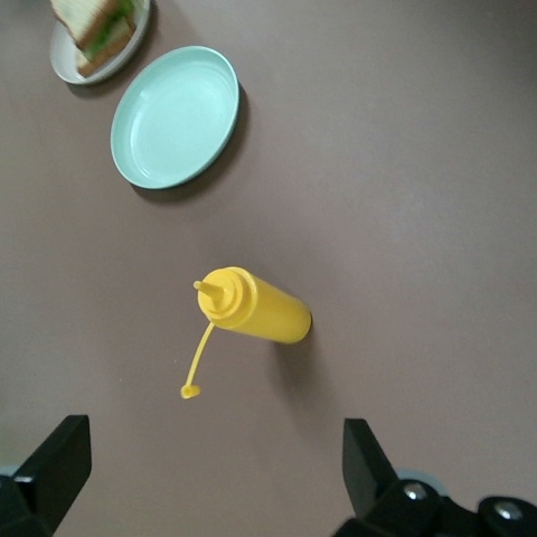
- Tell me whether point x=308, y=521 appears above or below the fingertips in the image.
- Below.
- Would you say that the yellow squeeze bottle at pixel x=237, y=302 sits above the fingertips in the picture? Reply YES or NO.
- YES.
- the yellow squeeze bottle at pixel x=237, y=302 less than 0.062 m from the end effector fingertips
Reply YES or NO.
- NO.
